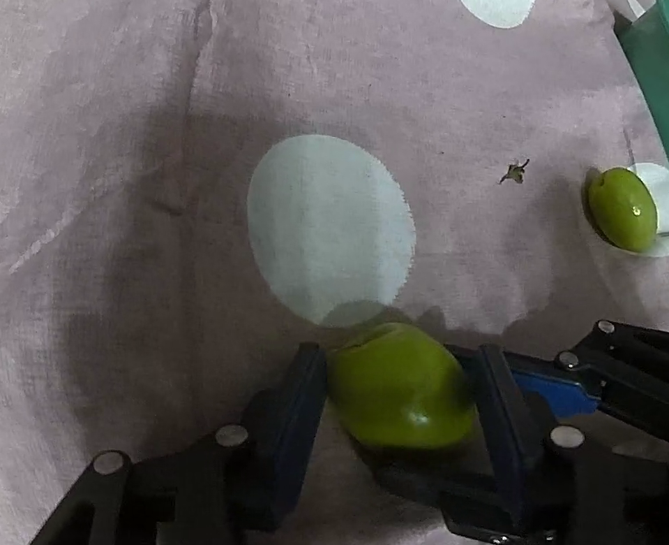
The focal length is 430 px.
which one closer to camera, pixel (573, 396) or pixel (421, 169)?
Answer:
pixel (573, 396)
Camera distance of pixel (298, 208) in cm? No need to be exact. Leave out the unit.
Answer:
14
Out of pixel (591, 469) and pixel (584, 83), which is closer in?
Answer:
pixel (591, 469)
So how far away from us is pixel (284, 258) in this picture in cm? No need to be exact. Leave out the unit.
Answer:
14
